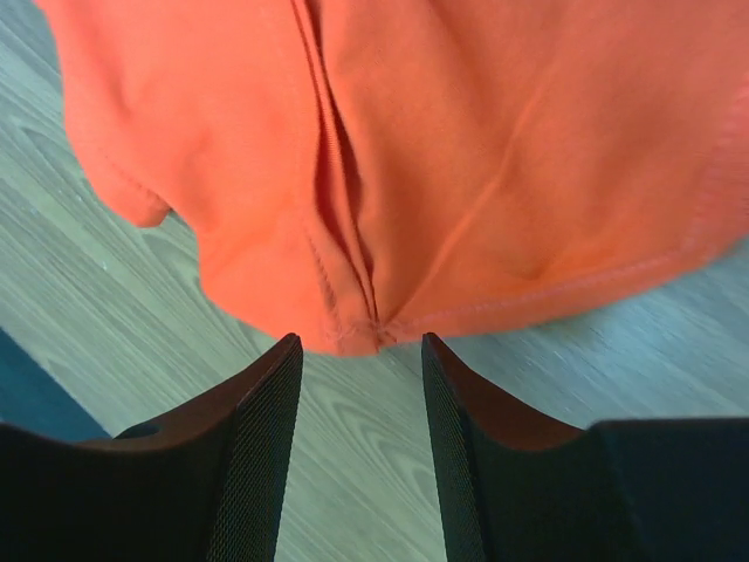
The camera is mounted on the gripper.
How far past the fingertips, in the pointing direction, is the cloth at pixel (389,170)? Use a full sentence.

For the fingertips to be even with the cloth at pixel (389,170), the arm must advance 4.2 centimetres.

